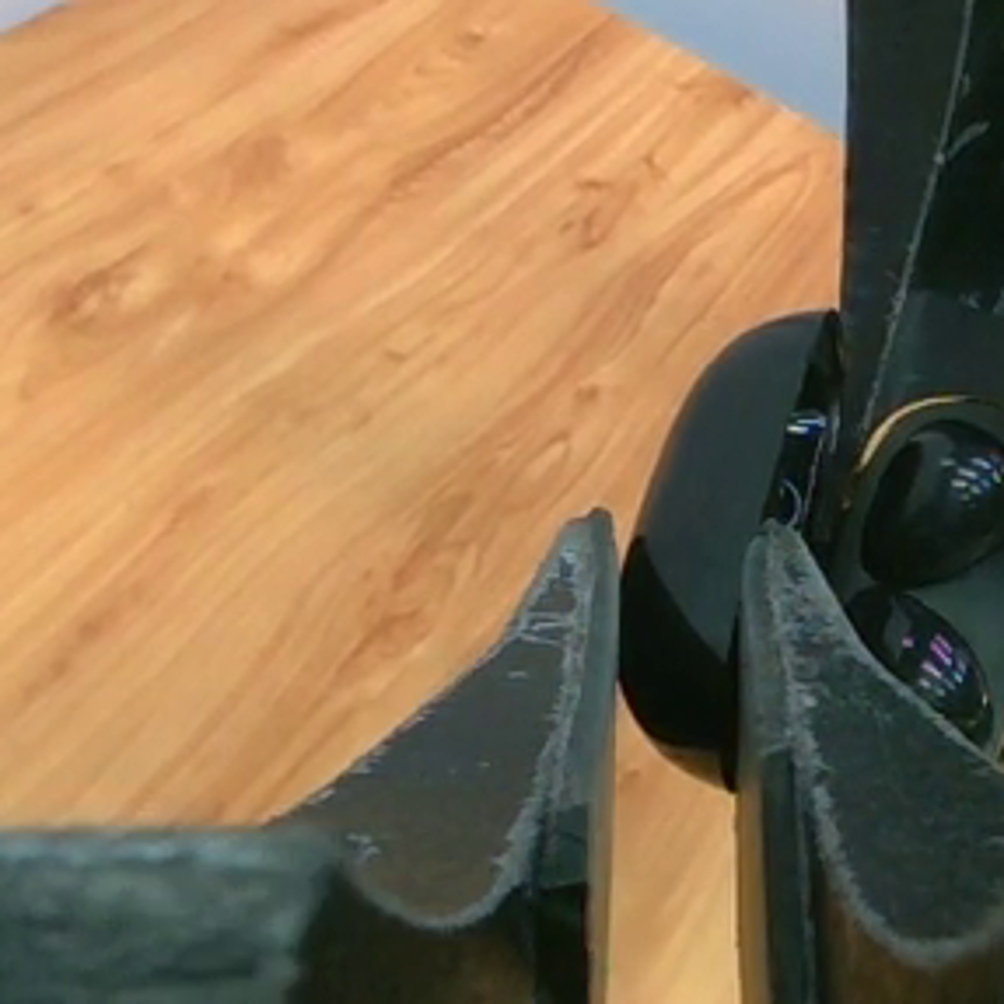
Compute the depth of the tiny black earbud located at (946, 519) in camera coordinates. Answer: about 15.7 cm
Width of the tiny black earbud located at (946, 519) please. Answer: about 2.0 cm
